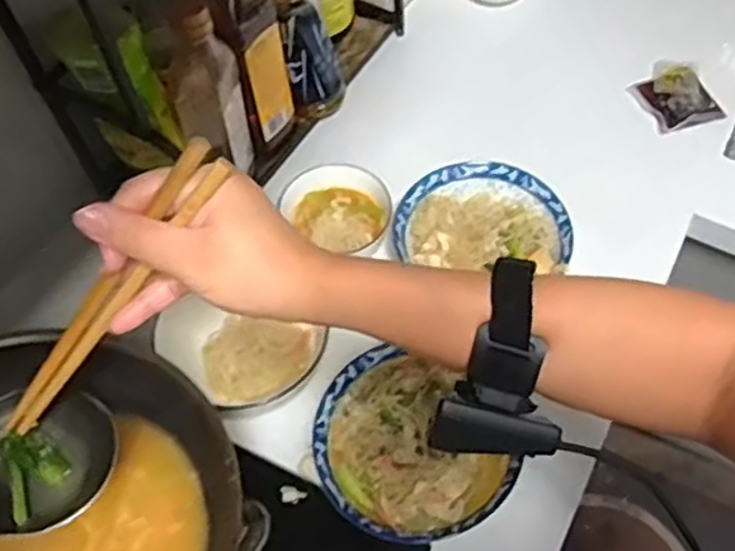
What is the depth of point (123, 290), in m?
0.40
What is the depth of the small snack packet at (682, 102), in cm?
95.5
